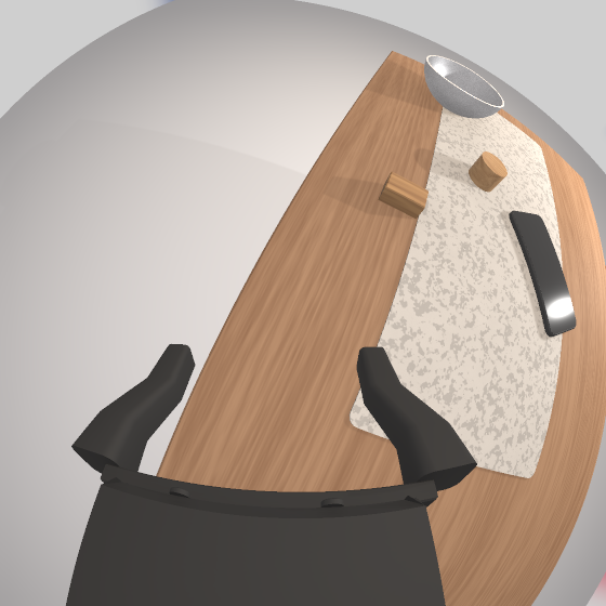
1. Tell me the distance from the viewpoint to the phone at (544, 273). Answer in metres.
0.234 m
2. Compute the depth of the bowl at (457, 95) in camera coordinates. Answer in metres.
0.259 m
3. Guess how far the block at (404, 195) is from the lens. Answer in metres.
0.219 m
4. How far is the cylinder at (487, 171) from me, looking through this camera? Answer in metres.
0.241 m
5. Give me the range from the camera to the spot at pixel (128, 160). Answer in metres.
1.267 m
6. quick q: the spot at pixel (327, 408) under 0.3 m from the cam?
yes
